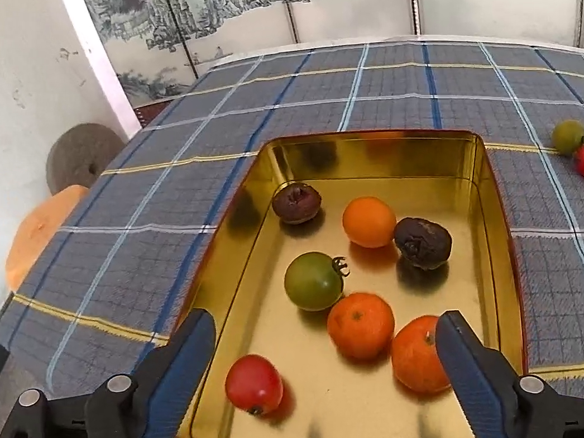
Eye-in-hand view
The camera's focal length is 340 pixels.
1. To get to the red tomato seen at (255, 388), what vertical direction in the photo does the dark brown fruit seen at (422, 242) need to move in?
Down
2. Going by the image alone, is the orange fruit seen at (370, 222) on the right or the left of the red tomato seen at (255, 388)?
Right
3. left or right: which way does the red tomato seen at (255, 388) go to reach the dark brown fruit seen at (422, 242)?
Right
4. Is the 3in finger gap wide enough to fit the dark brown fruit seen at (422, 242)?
Yep
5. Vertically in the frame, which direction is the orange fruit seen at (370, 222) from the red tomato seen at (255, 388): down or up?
Up
